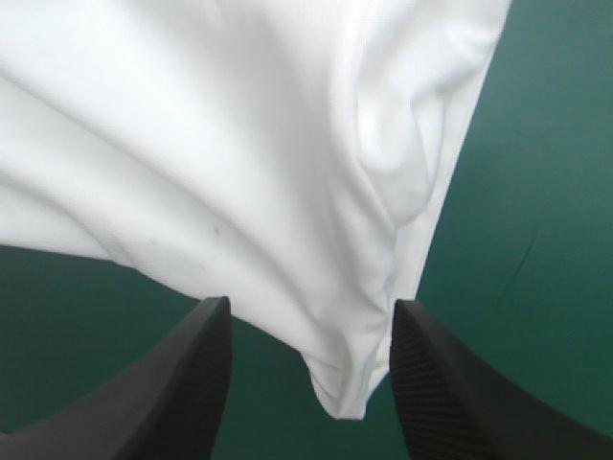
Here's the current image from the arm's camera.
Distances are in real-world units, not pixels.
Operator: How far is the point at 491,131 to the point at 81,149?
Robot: 16.2 centimeters
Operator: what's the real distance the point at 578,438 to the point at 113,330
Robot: 22.0 centimeters
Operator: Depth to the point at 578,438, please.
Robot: 6.4 centimeters
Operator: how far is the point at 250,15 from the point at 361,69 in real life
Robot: 4.0 centimeters
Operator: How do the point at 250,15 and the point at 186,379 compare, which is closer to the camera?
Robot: The point at 186,379
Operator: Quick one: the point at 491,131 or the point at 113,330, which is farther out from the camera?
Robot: The point at 113,330
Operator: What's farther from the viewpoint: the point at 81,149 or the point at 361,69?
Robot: The point at 81,149
